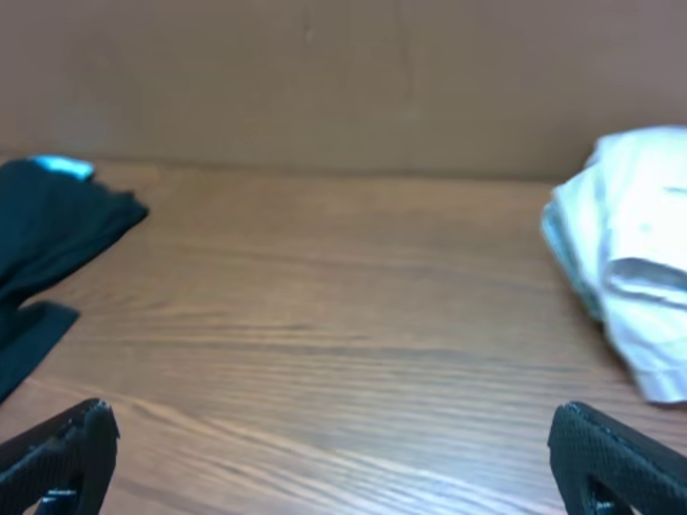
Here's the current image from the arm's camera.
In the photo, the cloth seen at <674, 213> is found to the right of the gripper.
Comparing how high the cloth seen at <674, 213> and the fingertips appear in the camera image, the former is higher.
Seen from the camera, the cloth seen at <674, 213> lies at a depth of 0.40 m.
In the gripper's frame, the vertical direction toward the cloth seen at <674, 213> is down.
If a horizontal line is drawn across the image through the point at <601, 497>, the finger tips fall above it.
